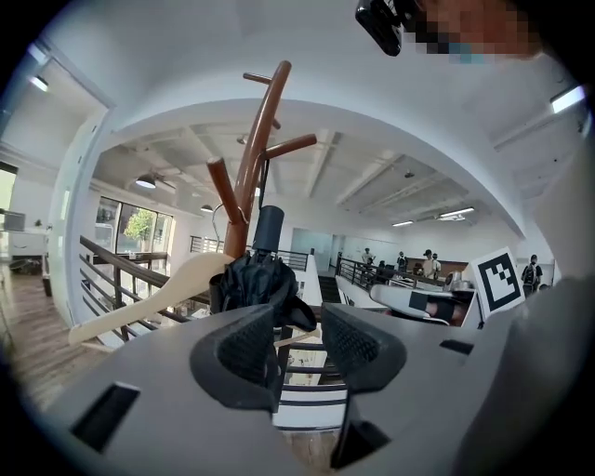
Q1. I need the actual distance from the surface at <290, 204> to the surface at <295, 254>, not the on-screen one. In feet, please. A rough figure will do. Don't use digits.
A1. Seven feet.

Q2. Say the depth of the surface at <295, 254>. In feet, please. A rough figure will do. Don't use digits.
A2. Twenty feet.

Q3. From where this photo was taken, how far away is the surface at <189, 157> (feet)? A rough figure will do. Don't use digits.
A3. Ten feet.

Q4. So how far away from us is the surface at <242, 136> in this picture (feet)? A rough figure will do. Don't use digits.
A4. Seven feet.

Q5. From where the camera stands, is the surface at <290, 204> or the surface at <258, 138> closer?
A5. The surface at <258, 138>.

